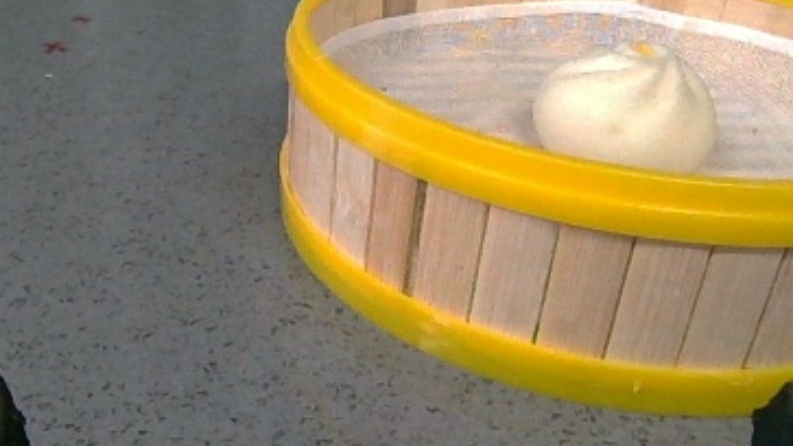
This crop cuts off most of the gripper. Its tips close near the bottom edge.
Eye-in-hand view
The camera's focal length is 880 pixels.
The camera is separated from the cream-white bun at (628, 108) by 264mm.
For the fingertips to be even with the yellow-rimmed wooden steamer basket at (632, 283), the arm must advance 100mm.
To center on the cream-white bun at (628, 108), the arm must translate right.
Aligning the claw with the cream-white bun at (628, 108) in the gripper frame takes 90mm right and 25mm down.
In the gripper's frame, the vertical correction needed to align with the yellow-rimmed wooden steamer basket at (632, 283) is 42mm down.
